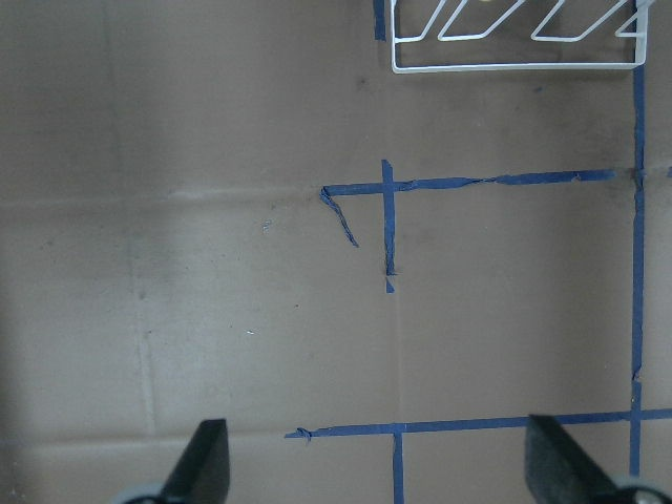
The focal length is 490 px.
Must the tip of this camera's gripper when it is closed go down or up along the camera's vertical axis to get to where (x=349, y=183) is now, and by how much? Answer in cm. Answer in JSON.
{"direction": "up", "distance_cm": 12.3}

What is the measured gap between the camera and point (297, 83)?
0.453 metres

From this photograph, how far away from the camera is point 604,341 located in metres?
0.480

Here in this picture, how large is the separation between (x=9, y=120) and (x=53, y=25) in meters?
0.097

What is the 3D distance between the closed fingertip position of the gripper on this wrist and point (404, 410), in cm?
34.8

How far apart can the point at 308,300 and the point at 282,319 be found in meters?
0.031

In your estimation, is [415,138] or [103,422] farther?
[103,422]

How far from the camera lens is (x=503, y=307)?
18.76 inches

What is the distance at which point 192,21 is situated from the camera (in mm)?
447

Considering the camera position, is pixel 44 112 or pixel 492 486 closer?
pixel 44 112

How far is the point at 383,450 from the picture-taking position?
0.493 m

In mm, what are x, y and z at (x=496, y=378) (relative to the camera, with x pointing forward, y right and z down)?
(484, 154, 129)

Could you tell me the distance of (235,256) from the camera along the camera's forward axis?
471mm

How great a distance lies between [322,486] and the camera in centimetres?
49.7

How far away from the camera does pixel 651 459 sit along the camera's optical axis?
1.617 ft

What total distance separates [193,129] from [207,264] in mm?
128

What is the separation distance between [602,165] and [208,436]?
1.489 feet

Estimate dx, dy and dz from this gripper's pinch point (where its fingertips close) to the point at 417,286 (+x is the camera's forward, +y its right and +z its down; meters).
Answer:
(0.315, 0.063, -0.024)

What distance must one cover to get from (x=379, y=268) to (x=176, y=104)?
0.247 metres

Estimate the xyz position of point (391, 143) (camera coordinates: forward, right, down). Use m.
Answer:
(0.459, 0.047, -0.100)

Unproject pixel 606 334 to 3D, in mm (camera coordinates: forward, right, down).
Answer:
(479, 262, 85)

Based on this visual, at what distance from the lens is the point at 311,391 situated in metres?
0.486

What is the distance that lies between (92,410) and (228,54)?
375mm

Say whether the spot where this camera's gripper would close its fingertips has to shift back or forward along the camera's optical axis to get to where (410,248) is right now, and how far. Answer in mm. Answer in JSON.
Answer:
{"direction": "forward", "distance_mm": 311}

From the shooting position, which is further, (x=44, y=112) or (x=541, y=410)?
(x=541, y=410)
